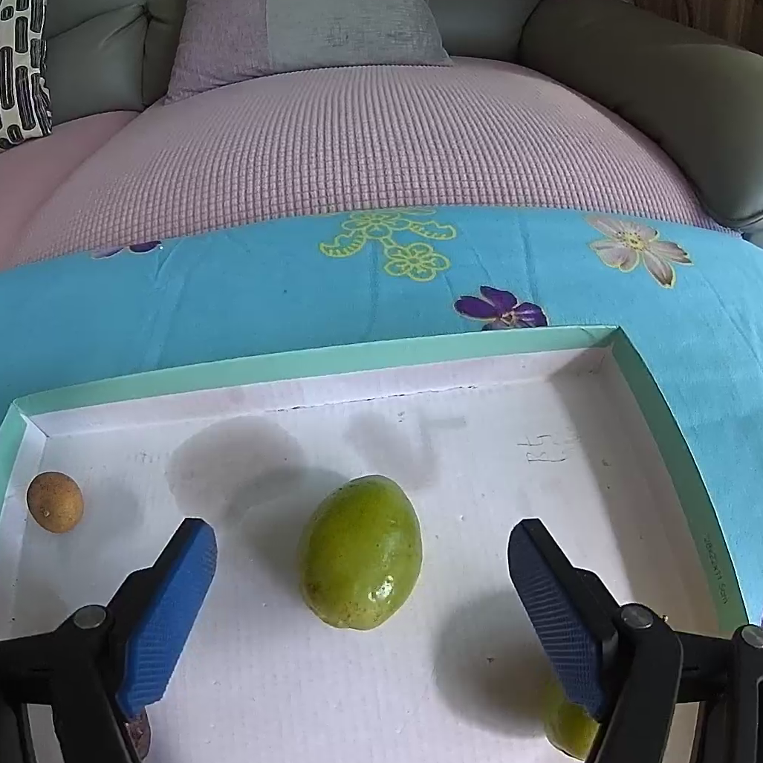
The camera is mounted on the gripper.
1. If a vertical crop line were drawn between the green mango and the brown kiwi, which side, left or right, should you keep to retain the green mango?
Right
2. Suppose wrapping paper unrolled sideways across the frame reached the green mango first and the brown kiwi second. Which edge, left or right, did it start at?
Right
